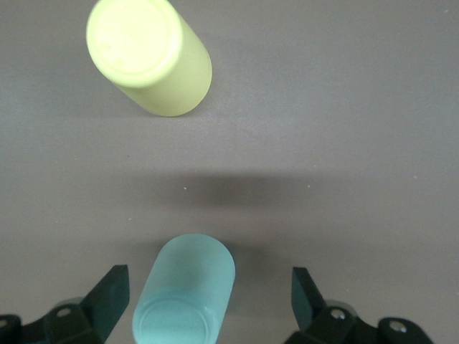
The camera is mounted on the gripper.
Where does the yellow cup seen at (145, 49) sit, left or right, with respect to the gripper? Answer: Left.
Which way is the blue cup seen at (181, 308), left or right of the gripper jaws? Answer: Left.
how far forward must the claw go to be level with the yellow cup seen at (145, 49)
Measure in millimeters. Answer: Roughly 8 mm.
